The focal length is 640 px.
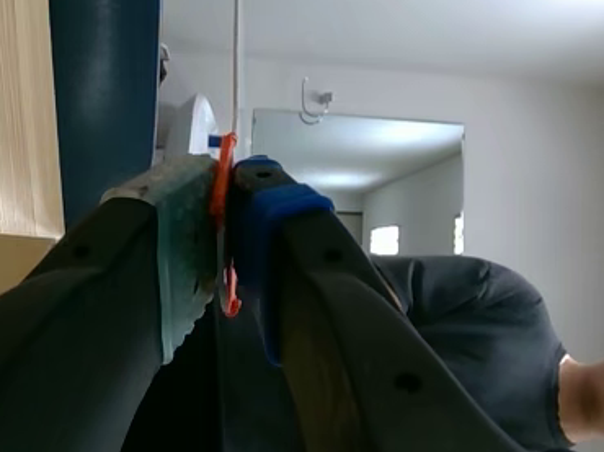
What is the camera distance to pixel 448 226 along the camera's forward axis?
2986 mm

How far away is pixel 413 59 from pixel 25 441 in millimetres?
2825

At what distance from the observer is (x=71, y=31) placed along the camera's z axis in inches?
21.06

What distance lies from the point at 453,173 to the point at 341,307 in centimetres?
297.7

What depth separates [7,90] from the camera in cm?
42.4

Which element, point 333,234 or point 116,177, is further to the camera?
point 116,177

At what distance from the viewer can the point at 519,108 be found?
9.503ft

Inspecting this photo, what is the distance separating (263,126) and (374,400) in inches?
116.78

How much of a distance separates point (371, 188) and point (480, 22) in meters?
1.327

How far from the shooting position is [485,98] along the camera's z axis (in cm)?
289.3

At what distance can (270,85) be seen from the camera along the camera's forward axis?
2.883m

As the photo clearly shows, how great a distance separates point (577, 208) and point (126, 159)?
2659mm

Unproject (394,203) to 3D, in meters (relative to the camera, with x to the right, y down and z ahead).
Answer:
(0.509, -0.131, 3.564)

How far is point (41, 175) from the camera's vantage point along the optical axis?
51.2 centimetres

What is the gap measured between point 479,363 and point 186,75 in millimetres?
2193

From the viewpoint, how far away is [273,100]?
2885mm

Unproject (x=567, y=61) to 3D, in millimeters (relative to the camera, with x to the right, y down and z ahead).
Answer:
(1115, -693, 2645)

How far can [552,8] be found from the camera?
2195 millimetres

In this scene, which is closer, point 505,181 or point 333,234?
point 333,234

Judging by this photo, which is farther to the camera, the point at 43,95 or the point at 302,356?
the point at 43,95

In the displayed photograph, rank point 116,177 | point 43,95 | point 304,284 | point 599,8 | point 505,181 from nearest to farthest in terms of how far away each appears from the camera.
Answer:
point 304,284 < point 43,95 < point 116,177 < point 599,8 < point 505,181

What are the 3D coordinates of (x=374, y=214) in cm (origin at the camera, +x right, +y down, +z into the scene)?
(40.3, -6.9, 359.5)

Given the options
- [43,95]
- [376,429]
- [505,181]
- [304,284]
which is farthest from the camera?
[505,181]
